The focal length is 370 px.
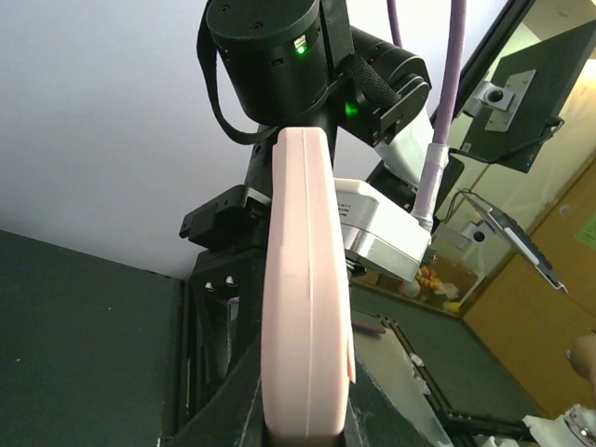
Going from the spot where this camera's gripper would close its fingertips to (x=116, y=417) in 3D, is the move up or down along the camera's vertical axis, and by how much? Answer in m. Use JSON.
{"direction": "down", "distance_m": 0.187}

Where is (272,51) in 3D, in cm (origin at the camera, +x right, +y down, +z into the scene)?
(-1.3, -8.5, 17.8)

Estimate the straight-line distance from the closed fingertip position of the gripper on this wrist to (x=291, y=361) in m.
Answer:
0.041

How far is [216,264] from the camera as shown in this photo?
0.200 metres

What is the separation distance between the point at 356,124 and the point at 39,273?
1.716 ft

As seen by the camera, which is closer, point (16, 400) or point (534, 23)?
point (16, 400)

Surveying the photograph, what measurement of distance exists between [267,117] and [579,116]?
11.167 feet

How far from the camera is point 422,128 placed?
0.356 meters

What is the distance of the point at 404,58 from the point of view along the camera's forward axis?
0.246m

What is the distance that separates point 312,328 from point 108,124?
63.8 centimetres

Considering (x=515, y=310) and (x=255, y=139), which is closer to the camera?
(x=255, y=139)

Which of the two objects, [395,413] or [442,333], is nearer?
[395,413]

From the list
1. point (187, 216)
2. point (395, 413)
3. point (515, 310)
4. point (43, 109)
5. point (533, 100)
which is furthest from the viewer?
point (515, 310)

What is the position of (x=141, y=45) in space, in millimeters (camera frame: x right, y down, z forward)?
(-238, -272, 545)

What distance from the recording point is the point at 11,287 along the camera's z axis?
489mm

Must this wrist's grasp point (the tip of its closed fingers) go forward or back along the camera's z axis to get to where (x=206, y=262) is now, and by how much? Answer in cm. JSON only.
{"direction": "forward", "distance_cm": 11.4}

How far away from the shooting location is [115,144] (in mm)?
604

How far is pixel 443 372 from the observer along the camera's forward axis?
2.431 meters

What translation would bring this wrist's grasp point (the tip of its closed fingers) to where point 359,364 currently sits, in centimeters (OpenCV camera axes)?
(1.2, -0.5, -2.1)

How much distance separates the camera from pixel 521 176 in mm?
2865

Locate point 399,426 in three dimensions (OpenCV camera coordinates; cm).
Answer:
(1.5, 3.0, 5.4)

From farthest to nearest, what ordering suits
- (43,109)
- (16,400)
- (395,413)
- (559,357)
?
1. (559,357)
2. (43,109)
3. (16,400)
4. (395,413)

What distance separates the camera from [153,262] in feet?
2.370

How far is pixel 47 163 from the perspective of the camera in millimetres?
593

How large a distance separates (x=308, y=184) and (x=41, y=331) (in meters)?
0.520

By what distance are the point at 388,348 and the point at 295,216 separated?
87.0 centimetres

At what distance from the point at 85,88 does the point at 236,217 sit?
51.6cm
